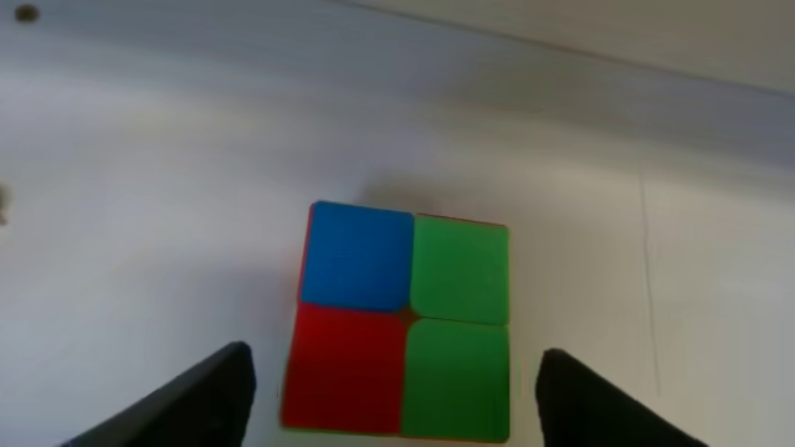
In the wrist camera image, what side-to-side and up-down translation aligns the tool tip with the cube at pixel x=404, y=324? -> 0.002 m right, then 0.010 m up
